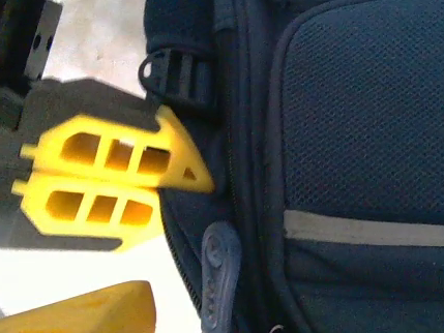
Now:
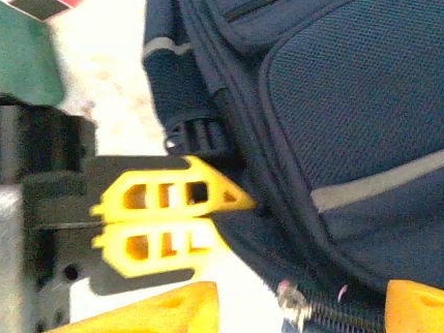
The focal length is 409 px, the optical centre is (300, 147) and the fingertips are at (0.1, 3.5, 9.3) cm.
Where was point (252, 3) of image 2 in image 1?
out of view
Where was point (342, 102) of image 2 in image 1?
[359, 115]
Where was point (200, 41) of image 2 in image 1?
out of view
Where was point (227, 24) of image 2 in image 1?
out of view
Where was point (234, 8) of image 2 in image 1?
out of view
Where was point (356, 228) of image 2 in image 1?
[318, 272]
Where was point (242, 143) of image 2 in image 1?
[229, 108]
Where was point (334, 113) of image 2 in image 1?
[346, 125]
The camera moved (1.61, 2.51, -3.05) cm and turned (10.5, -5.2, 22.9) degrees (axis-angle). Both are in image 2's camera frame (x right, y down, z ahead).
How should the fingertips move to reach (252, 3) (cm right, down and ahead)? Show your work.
Match in image 1: out of view, so can't triangulate
Depth by eye: about 24.8 cm
Right of the camera = (x - centre x) * depth / focal length = (252 - 300) * 24.8 / 409 = -2.9 cm
Down from the camera = (y - centre y) * depth / focal length = (3 - 147) * 24.8 / 409 = -8.7 cm
From the fingertips = (right, down, depth) - fingertips = (-2.9, -8.7, 24.8) - (0.1, 3.5, 9.3) = (-3.0, -12.2, 15.5) cm
Between the fingers? no
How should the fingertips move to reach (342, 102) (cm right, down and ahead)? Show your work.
Match in image 1: (359, 115)
Lens distortion: small
Without the rotation = (359, 115) rotated by (-10.5, 5.2, -22.9) degrees = (394, 160)
Parallax in y = 160 - 102 = 58 px
Pixels from centre = 160 - 147 = 13 px
Depth = (focal length * move down - pixels from centre * move ahead) / parallax = (409 * 2.51 - 13 * (-3.05)) / 58 = (1026.59 - (-39.65)) / 58 = 1066.24 / 58 = 18.4 cm
Right of the camera = (x - centre x) * depth / focal length = (342 - 300) * 18.4 / 409 = 1.9 cm
Down from the camera = (y - centre y) * depth / focal length = (102 - 147) * 18.4 / 409 = -2.0 cm
From the fingertips = (right, down, depth) - fingertips = (1.9, -2.0, 18.4) - (0.1, 3.5, 9.3) = (1.8, -5.5, 9.1) cm
Between the fingers? no
